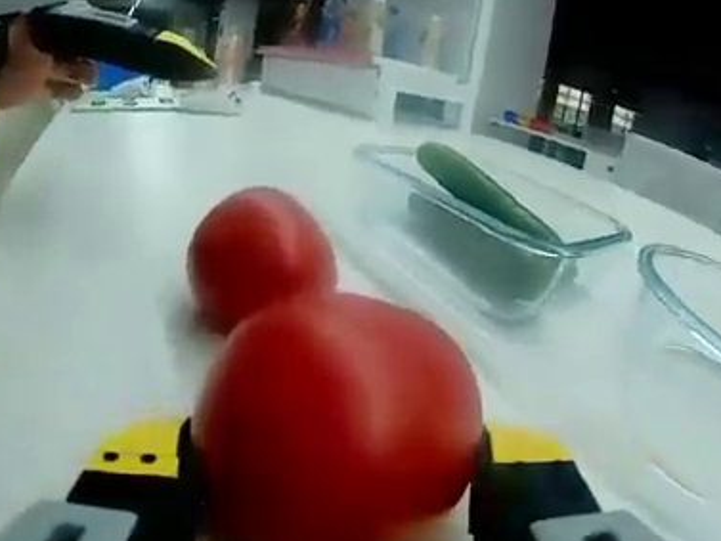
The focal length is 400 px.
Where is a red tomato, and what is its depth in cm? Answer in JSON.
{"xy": [261, 249], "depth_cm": 15.3}
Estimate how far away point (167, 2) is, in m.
5.145
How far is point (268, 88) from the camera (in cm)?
141.7
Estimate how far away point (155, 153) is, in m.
0.439
